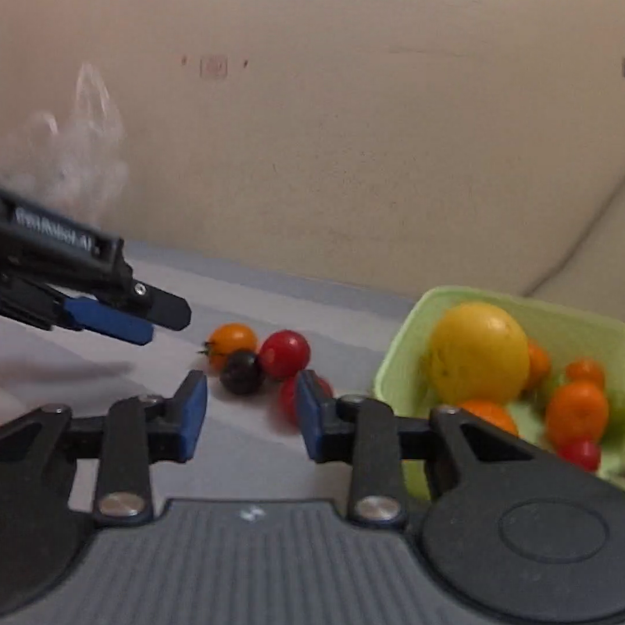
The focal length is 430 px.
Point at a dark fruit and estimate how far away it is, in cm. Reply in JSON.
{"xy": [240, 375], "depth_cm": 25.0}
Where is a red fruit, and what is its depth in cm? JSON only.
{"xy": [286, 352], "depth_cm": 24.1}
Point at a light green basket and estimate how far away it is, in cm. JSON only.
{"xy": [612, 339], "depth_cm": 21.4}
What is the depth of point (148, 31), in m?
0.436
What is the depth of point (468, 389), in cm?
19.9
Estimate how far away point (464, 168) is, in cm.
34.7
